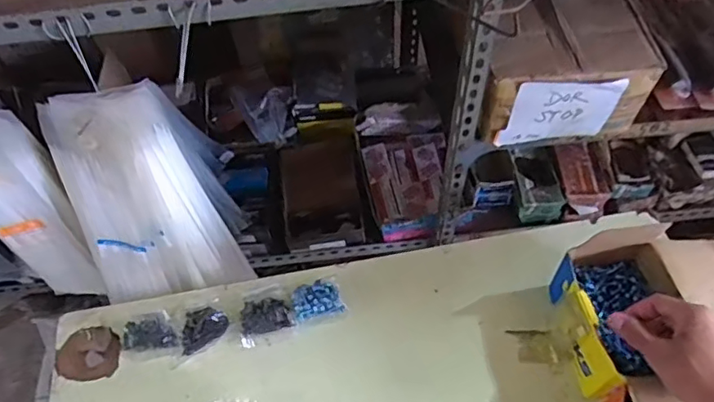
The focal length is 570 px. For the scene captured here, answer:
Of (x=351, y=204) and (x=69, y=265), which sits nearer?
(x=69, y=265)

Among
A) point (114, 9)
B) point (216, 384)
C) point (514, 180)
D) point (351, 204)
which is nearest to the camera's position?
point (114, 9)

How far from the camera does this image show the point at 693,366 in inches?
19.51

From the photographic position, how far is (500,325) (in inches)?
27.37

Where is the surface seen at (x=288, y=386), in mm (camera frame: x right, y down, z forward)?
(-80, 218, 668)

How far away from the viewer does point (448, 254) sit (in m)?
0.747

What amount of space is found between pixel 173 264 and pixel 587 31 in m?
0.598

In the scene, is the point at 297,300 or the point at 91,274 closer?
the point at 297,300

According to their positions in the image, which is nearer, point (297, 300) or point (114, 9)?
point (114, 9)

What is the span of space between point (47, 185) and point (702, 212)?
1055 mm

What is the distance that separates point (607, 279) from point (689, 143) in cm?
49.3

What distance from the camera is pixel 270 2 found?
0.564m

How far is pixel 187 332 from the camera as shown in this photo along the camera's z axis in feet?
2.293

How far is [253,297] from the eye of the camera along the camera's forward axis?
71.1 centimetres

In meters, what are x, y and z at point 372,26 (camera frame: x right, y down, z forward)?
(0.032, -0.345, 1.123)

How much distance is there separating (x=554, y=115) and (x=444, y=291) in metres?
0.264

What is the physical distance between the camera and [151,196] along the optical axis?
2.076ft

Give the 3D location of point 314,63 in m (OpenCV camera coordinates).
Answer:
(-0.086, -0.280, 1.156)

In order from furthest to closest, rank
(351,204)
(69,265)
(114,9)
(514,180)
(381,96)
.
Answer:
(381,96), (351,204), (514,180), (69,265), (114,9)

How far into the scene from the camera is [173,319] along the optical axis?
0.704 m

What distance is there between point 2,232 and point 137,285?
0.562ft

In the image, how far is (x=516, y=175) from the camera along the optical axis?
982 mm

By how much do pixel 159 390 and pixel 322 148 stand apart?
574 mm
